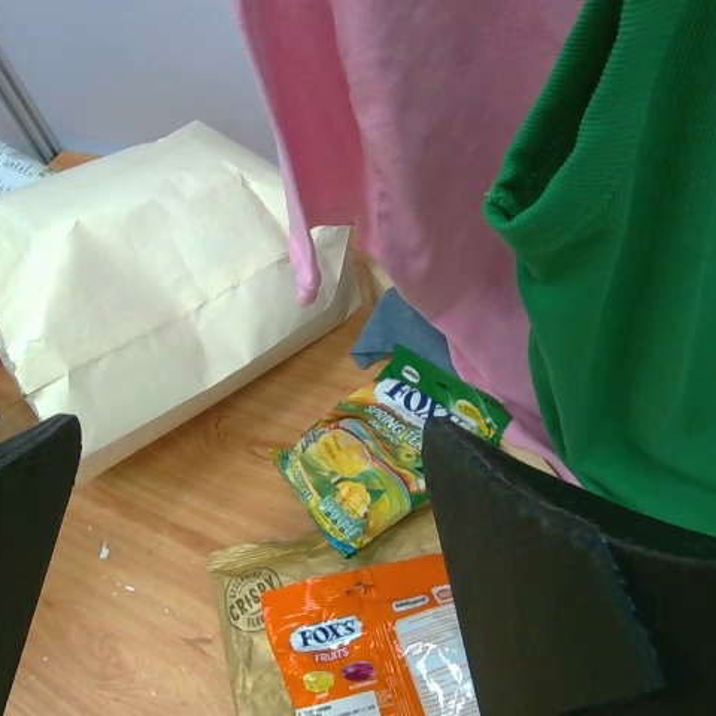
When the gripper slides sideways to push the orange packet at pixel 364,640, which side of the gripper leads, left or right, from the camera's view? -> right
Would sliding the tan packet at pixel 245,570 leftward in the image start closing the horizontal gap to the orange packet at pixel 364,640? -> no
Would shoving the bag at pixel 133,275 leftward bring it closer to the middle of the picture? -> no
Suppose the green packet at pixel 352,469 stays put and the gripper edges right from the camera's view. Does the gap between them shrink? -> yes
